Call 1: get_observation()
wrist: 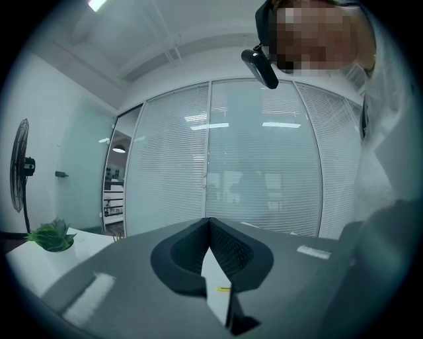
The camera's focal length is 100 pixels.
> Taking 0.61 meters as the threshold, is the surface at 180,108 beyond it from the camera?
Yes
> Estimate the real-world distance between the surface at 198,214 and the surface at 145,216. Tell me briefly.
Estimated: 0.652 meters.
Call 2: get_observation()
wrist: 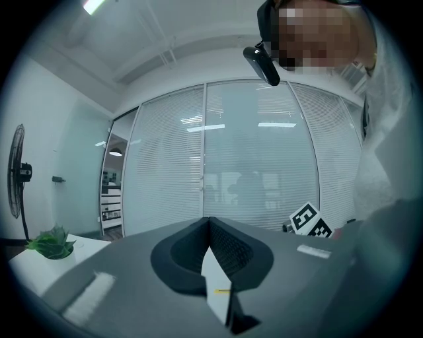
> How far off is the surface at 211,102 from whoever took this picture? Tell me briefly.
1.018 meters or so.
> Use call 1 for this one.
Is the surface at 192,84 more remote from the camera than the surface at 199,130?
Yes
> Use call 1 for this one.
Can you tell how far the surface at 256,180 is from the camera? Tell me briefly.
Roughly 0.778 meters.
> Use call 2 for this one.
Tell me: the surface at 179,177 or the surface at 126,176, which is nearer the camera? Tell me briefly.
The surface at 179,177 is closer to the camera.
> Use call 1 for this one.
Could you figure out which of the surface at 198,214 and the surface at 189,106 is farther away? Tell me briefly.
The more distant is the surface at 189,106.
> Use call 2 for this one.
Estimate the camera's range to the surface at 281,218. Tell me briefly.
Approximately 0.685 meters.
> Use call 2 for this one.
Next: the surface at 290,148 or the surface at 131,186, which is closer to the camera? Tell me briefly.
The surface at 290,148 is nearer the lens.
